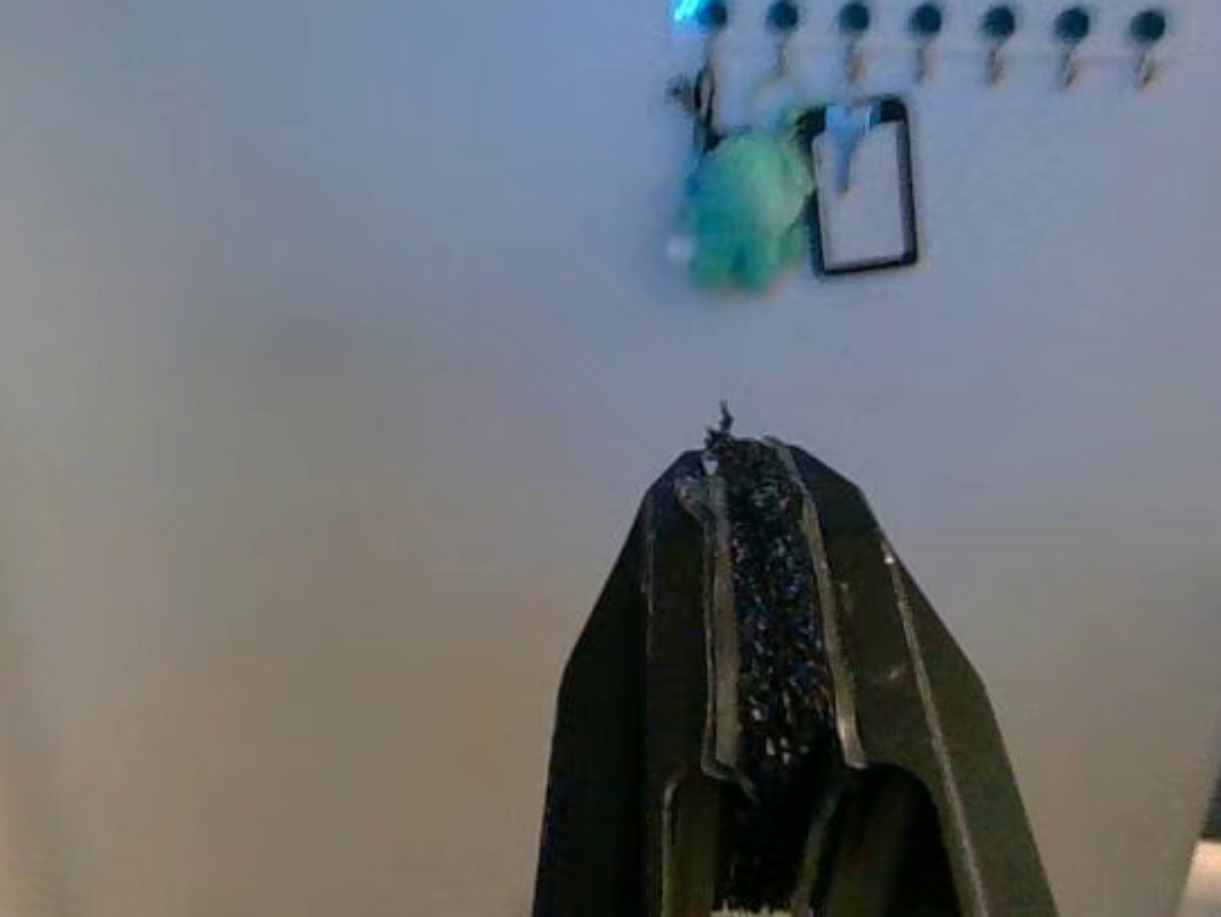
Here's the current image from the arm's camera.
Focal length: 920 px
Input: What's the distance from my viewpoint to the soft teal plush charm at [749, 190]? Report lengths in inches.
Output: 18.6 inches
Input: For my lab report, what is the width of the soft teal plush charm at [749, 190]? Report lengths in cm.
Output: 6.3 centimetres
